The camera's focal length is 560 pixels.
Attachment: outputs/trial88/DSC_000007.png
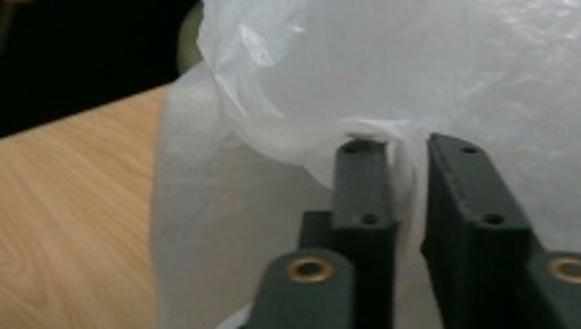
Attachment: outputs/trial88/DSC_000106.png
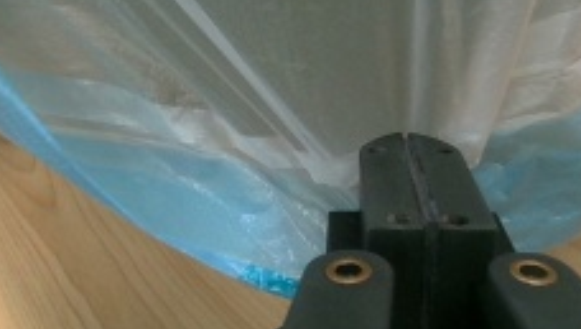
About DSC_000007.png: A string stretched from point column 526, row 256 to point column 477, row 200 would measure 1.0 cm.
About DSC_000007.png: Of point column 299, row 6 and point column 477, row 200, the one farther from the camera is point column 299, row 6.
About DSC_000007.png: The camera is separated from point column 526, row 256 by 7.1 cm.
